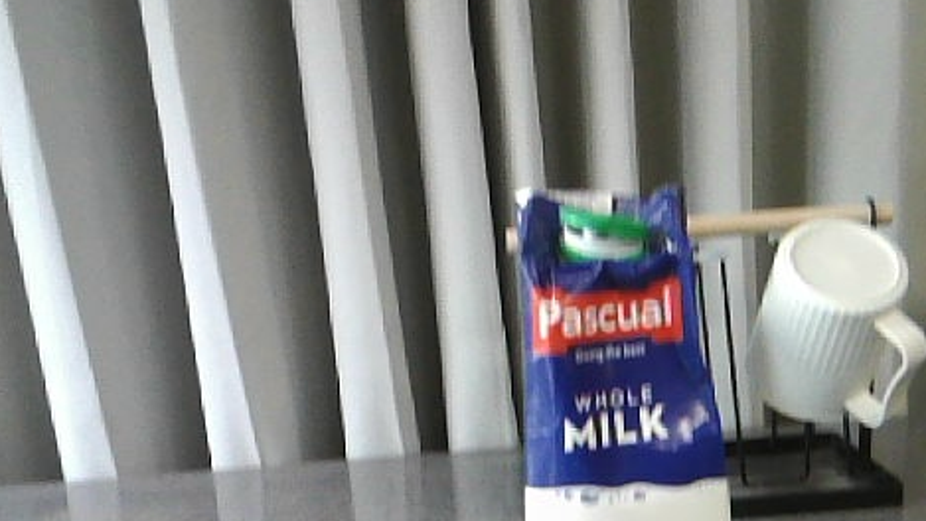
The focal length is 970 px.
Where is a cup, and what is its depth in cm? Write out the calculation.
Pixel: (826, 324)
Edge pixels: (817, 420), (873, 229)
Size in pixels = √((873 − 817)² + (420 − 229)²) = 199 px
Actual size ≈ 12.0 cm
Depth = focal length × actual size ÷ size in pixels = 970 × 12.0 ÷ 199 = 58.5 cm
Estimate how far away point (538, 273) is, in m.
0.312
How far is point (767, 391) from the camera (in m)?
0.611
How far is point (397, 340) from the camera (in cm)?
77.5
